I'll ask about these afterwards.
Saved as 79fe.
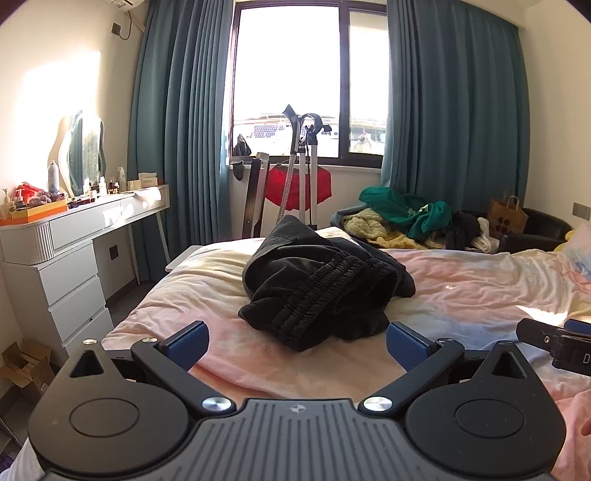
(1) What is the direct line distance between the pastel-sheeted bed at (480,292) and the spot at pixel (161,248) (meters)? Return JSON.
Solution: {"estimate_m": 2.05}
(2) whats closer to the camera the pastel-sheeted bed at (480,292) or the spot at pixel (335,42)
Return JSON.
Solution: {"estimate": "pastel-sheeted bed at (480,292)"}
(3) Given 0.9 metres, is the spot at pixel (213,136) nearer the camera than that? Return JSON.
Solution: {"estimate": false}
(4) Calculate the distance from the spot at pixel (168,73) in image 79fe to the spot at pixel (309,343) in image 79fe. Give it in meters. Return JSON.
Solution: {"estimate_m": 2.26}
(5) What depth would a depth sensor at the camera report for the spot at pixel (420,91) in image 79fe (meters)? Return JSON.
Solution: {"estimate_m": 1.51}
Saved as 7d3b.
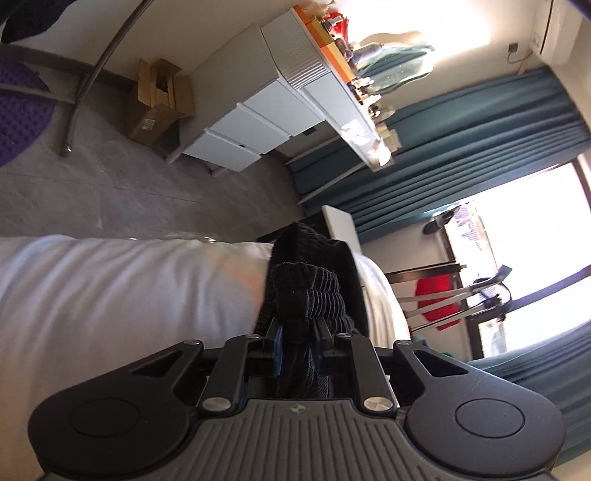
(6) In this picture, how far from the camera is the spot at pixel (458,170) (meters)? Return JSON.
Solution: {"estimate_m": 1.64}
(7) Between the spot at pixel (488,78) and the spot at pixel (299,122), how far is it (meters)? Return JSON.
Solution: {"estimate_m": 1.69}
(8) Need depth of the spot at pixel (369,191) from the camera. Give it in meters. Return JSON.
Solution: {"estimate_m": 1.97}
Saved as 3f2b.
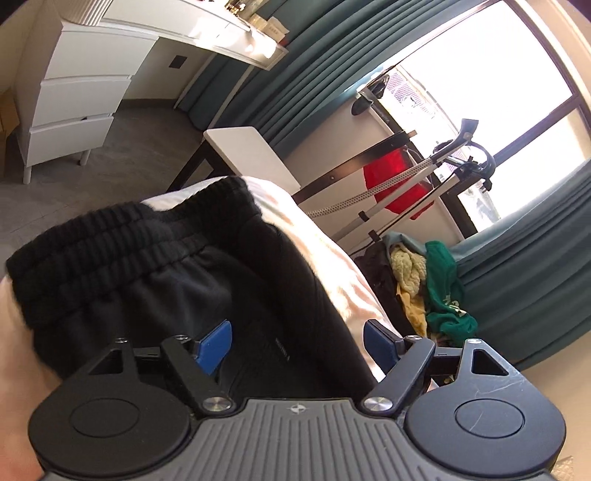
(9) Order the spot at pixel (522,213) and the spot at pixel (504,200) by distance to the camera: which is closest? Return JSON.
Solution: {"estimate": "spot at pixel (522,213)"}
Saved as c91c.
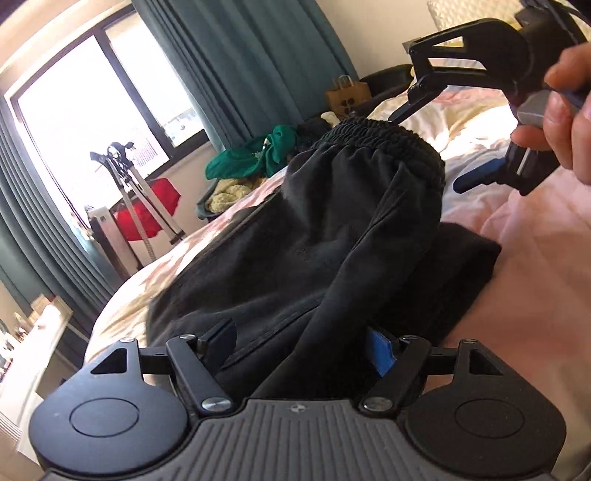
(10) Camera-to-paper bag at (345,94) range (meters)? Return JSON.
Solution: {"estimate_m": 1.62}
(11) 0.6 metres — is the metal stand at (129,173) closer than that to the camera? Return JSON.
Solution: {"estimate": false}
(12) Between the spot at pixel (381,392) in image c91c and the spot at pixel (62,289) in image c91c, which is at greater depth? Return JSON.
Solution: {"estimate": "spot at pixel (62,289) in image c91c"}
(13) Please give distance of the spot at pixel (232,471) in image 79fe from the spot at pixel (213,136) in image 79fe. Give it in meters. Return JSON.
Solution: {"estimate_m": 2.03}
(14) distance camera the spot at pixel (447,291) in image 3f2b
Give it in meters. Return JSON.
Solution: {"estimate_m": 1.41}
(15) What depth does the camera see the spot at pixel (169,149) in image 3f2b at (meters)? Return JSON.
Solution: {"estimate_m": 1.36}
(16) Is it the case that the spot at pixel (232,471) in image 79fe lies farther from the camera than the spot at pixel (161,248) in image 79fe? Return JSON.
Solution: {"estimate": false}
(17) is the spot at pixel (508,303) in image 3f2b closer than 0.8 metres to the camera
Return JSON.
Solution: {"estimate": false}
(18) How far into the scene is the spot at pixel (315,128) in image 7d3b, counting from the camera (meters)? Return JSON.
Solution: {"estimate_m": 1.82}
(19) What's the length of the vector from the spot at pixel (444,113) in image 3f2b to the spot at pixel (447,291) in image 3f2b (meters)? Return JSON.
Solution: {"estimate_m": 1.10}
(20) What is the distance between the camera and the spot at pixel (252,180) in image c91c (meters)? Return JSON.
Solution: {"estimate_m": 1.56}
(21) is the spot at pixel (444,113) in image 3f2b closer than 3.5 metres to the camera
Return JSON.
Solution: {"estimate": true}
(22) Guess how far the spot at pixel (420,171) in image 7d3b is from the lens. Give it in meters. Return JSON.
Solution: {"estimate_m": 1.83}
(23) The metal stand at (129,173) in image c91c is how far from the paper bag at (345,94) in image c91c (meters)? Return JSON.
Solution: {"estimate_m": 1.42}
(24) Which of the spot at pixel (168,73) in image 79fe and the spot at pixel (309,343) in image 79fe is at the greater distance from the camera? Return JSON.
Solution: {"estimate": "spot at pixel (168,73) in image 79fe"}
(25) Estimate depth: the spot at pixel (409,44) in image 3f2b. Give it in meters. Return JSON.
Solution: {"estimate_m": 1.10}
